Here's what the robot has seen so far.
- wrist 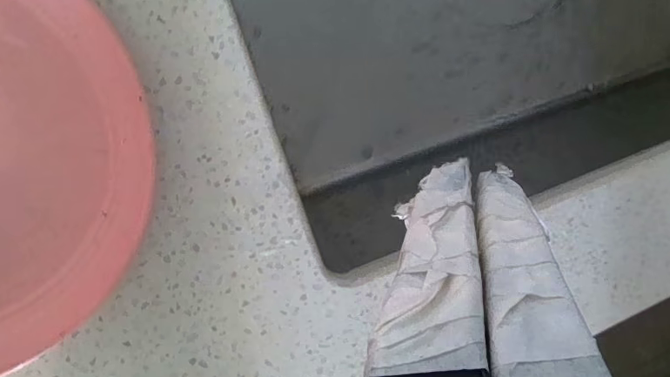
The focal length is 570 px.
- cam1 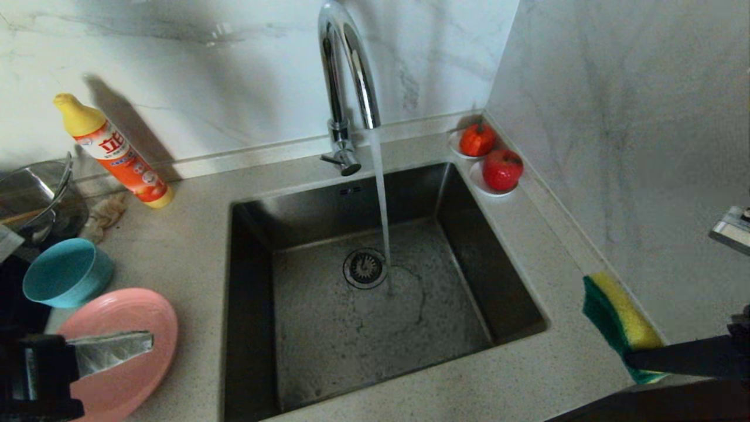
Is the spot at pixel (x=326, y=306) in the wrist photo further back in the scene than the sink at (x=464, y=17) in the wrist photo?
Nope.
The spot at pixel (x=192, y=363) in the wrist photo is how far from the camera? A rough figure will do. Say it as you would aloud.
Twelve inches.
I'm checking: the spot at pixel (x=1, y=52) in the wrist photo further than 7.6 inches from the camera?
Yep.
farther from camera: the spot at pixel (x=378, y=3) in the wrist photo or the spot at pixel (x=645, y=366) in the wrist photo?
The spot at pixel (x=645, y=366) in the wrist photo.
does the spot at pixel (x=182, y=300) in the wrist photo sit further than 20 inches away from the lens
Nope.
